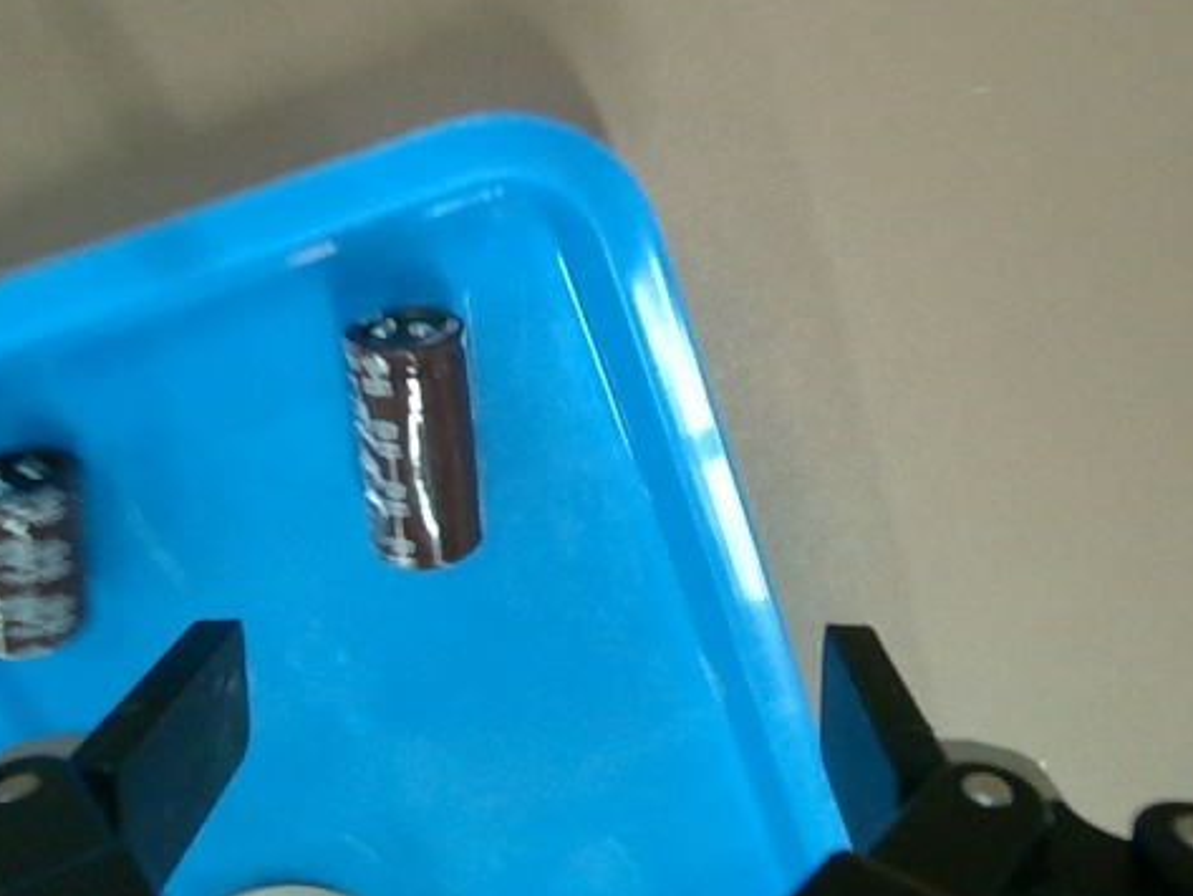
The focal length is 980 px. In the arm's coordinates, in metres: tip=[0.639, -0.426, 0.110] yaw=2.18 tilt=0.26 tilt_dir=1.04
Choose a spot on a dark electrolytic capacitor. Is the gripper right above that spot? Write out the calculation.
Dark electrolytic capacitor: pixel (412, 440)
Where the gripper would land: (513, 414)
Error right in the picture ≈ -0.024 m
Error up in the picture ≈ 0.007 m, after correcting for the viewing angle (in raw pixels, the point is below the landing spot)
Picture right, in the arm's axes = (cos(yaw), sin(yaw)) = (cos(2.18), sin(2.18)) = (-0.572, 0.820)
Picture up, in the arm's axes = (-sin(yaw), cos(yaw)) = (-0.820, -0.572)
Move = error right × picture right + error up × picture up = -0.024 × (-0.572, 0.820) + 0.007 × (-0.820, -0.572) = (0.008, -0.024) m
Goal = tip + move = (0.639, -0.426) + (0.008, -0.024) = (0.647, -0.450) m
Distance to move = √(0.008² + (-0.024)²) = 0.025 m
Lined up (within 0.02 m)? 0.025 ≥ 0.02, so no
